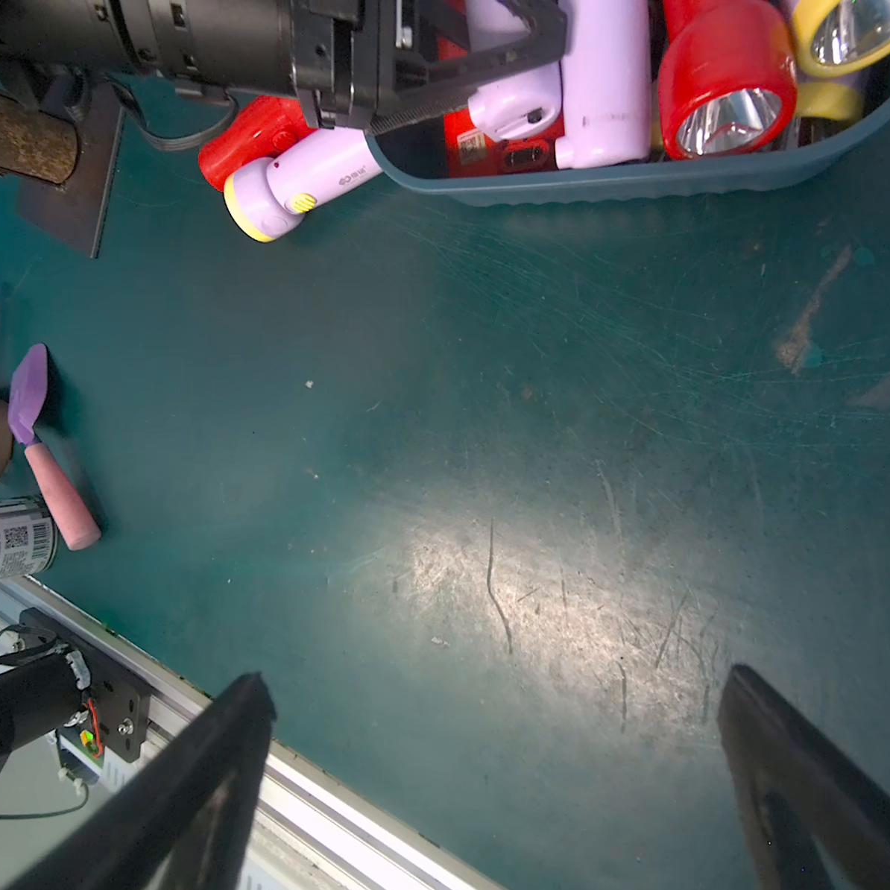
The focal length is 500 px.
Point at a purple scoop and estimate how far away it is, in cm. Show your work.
Location: (29, 380)
Edges: (22, 442), (34, 345)
Size in pixels = √((34 − 22)² + (442 − 345)²) = 98 px
Physical size ≈ 9.4 cm
Distance = focal length × physical size / size in pixels = 500 × 9.4 / 98 = 48.0 cm
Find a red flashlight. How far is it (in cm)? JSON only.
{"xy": [730, 69], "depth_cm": 16.7}
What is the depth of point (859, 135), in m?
0.172
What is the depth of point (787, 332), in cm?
24.3
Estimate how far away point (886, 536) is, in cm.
23.0
